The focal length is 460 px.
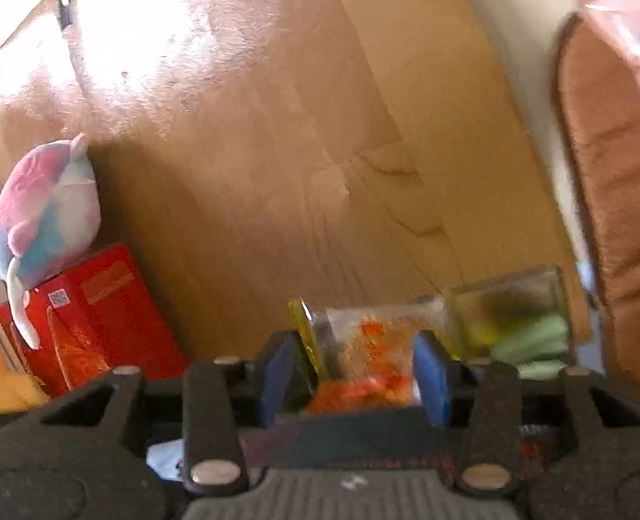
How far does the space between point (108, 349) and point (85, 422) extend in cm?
37.9

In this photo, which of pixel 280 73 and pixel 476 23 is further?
pixel 280 73

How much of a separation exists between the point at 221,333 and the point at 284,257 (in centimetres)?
12.7

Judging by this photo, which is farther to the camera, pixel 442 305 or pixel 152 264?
pixel 152 264

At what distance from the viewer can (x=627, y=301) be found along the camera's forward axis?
283mm

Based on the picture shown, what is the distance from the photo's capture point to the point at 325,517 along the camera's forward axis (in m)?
0.051

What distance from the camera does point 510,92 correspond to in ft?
0.897

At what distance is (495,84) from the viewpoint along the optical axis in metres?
0.275

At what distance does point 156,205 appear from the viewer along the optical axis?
449mm

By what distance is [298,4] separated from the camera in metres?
0.304

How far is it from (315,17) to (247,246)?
211mm

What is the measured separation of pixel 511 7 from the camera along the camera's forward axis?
0.264m

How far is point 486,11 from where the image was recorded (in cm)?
26.9

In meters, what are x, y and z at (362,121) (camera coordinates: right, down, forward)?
(0.031, -0.102, 0.324)

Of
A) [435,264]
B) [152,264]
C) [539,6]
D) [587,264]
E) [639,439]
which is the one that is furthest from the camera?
[152,264]

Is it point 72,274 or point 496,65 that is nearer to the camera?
point 496,65

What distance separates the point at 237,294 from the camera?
1.463 ft

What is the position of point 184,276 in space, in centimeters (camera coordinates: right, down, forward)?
(-14.3, 1.8, 46.6)

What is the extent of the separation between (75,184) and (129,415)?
0.411m

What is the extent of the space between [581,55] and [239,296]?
0.365 metres

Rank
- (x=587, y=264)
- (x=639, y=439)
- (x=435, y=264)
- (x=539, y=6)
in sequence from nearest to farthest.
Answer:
(x=639, y=439)
(x=539, y=6)
(x=587, y=264)
(x=435, y=264)

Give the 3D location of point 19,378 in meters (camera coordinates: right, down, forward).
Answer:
(-0.362, 0.146, 0.449)

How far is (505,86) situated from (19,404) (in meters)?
0.588
